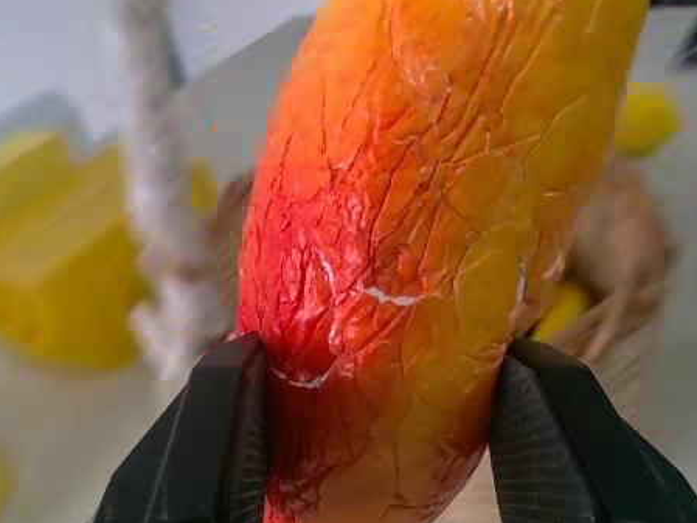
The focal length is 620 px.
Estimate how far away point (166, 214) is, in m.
0.17
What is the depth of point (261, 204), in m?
0.09
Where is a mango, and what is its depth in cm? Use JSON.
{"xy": [418, 230], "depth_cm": 7.6}
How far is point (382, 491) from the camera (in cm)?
8.7
